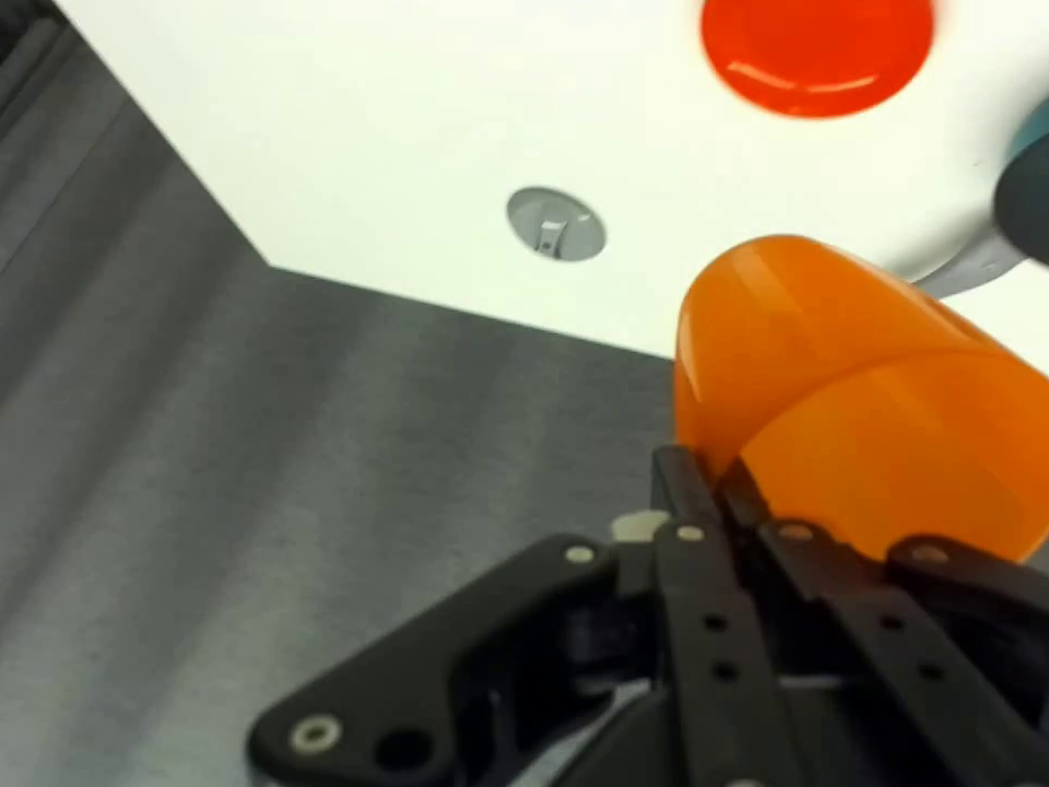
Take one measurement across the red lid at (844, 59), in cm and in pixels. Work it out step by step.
Real span ~ 9.1 cm
Opposite edges: (708, 59), (926, 59)
Span in pixels = 926 - 708 = 218 px
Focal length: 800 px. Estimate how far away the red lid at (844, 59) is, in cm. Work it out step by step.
Depth = focal length * real span / span in pixels = 800 * 9.1 / 218 = 33.4 cm
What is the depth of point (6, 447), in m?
1.263
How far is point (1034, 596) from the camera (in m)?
0.109
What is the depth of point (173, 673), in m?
1.098
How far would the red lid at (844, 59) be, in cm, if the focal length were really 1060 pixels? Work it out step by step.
Depth = focal length * real span / span in pixels = 1060 * 9.1 / 218 = 44.2 cm
